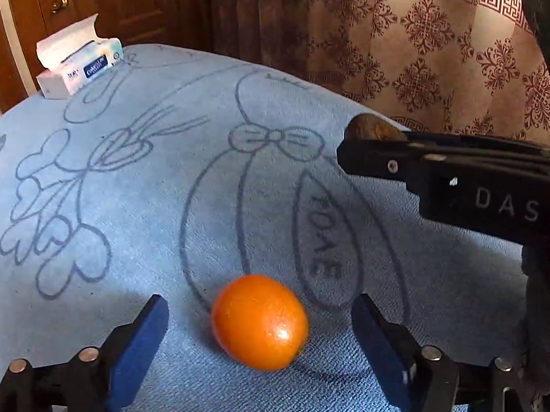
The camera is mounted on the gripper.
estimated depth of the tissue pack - 286 millimetres
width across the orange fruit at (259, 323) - 39 millimetres
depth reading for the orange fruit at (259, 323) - 95 millimetres
